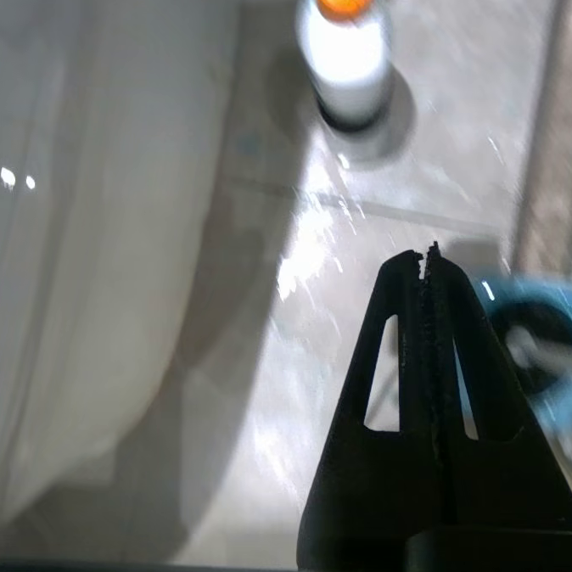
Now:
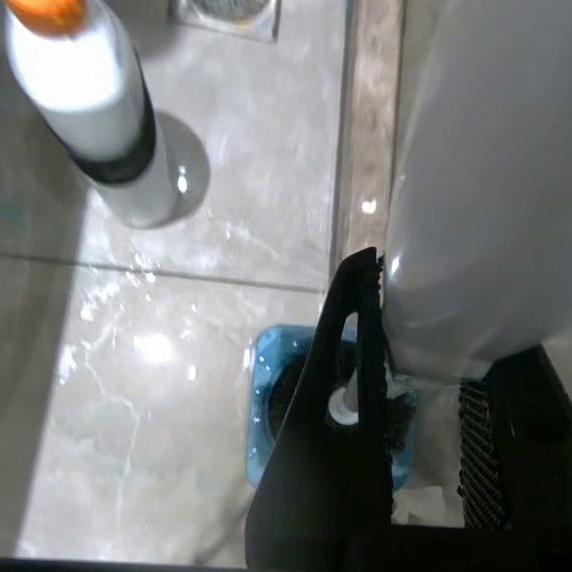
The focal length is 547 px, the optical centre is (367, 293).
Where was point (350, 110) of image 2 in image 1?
[558, 62]
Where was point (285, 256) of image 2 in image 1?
[475, 199]
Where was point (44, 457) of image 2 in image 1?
[266, 352]
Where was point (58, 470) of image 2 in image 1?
[276, 364]
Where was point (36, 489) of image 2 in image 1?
[259, 376]
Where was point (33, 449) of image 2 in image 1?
[258, 344]
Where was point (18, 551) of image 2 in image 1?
[244, 420]
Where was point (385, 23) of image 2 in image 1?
out of view
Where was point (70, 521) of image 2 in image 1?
[282, 405]
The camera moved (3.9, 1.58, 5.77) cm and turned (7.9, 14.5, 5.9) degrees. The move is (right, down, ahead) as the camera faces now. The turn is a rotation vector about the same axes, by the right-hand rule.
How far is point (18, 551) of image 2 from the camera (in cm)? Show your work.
Same point in image 1: (244, 420)
Lens distortion: too large to triangulate
Depth by eye ≈ 43.2 cm
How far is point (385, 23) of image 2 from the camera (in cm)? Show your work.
Same point in image 1: out of view, so can't triangulate
Depth by eye ≈ 49.9 cm
